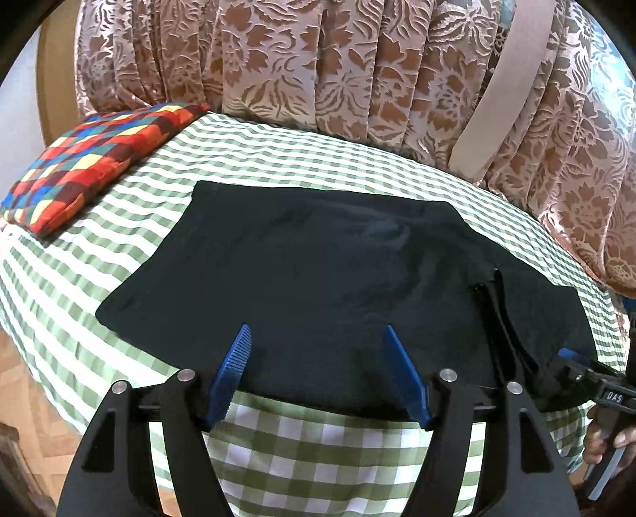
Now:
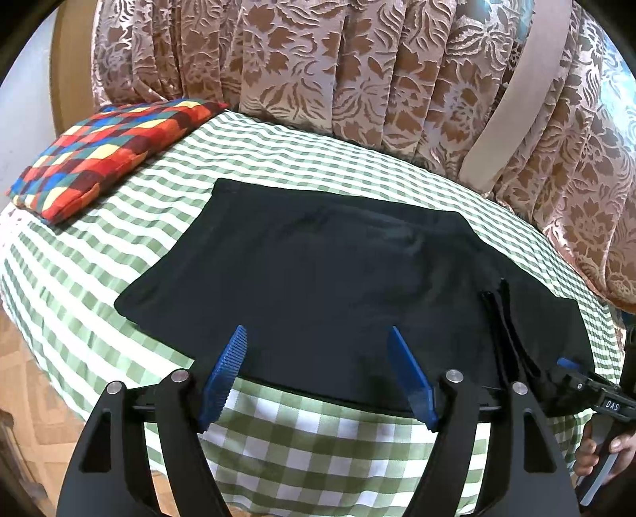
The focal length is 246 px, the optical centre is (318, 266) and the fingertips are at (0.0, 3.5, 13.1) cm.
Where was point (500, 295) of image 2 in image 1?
[494, 286]
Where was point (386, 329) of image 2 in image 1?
[381, 329]
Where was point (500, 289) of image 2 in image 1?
[494, 280]
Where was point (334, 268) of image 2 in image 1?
[316, 266]
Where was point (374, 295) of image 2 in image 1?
[360, 292]
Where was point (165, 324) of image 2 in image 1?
[147, 332]
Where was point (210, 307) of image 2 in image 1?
[189, 312]
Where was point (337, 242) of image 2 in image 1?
[318, 239]
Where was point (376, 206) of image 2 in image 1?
[360, 200]
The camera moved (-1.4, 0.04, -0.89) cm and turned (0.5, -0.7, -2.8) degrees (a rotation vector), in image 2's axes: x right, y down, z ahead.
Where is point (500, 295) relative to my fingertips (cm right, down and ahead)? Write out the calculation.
In image 1: (494, 286)
Lens distortion: too large to triangulate
Depth by eye ~ 20.7 cm
Right of the camera ~ 19.4 cm
Down from the camera ~ 3.1 cm
From the fingertips = (right, down, depth) - fingertips = (19.4, 3.1, 20.7) - (0.0, 3.5, 13.1) = (19.4, -0.4, 7.6) cm
Is that point where the fingertips would close? no
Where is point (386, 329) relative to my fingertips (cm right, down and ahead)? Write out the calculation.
In image 1: (381, 329)
Lens distortion: too large to triangulate
Depth by eye ~ 18.3 cm
Right of the camera ~ 5.3 cm
Down from the camera ~ 5.0 cm
From the fingertips = (right, down, depth) - fingertips = (5.3, 5.0, 18.3) - (0.0, 3.5, 13.1) = (5.3, 1.5, 5.2) cm
Is that point where the fingertips would close? no
